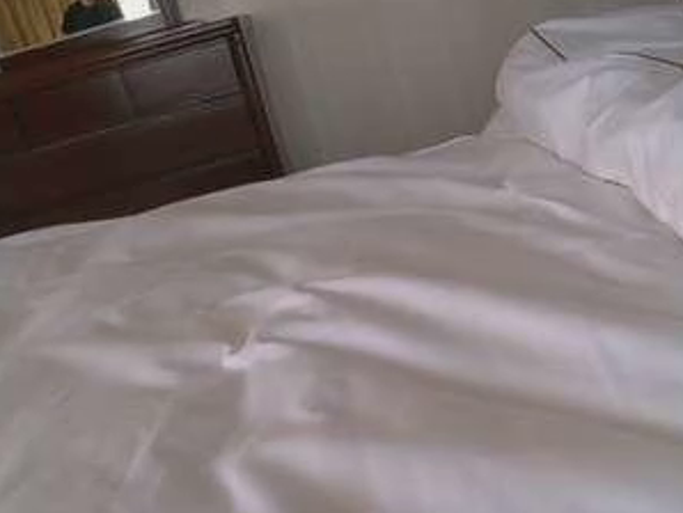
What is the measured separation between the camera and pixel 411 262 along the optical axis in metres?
0.800

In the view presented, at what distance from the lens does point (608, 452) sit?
44.9cm

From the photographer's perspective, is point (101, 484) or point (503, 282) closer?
point (101, 484)

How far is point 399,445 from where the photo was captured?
0.511 metres

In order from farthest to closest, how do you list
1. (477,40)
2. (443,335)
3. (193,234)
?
(477,40)
(193,234)
(443,335)

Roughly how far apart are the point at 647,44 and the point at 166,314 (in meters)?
0.687

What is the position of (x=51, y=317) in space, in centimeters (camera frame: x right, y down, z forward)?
(-31.5, 6.8, 98.7)

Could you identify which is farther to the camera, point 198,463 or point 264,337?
point 264,337

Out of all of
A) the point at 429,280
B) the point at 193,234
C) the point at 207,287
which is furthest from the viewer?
the point at 193,234

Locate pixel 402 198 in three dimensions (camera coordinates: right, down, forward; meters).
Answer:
(0.077, -0.070, 1.126)

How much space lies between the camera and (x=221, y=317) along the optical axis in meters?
0.832

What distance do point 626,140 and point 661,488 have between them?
46.3 centimetres

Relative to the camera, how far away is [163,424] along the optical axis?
0.635 m

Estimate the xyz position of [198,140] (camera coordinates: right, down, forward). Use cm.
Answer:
(-45.4, -36.3, 294.6)

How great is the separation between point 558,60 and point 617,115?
16.04 inches

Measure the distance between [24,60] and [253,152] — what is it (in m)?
0.966

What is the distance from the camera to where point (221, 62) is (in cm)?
289.5

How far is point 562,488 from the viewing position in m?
0.431

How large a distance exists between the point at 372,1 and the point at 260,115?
2.307ft

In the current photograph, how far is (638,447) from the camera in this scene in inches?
17.61

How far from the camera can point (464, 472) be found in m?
0.469

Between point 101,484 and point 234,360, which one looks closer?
point 101,484

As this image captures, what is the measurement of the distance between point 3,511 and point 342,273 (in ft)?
1.168
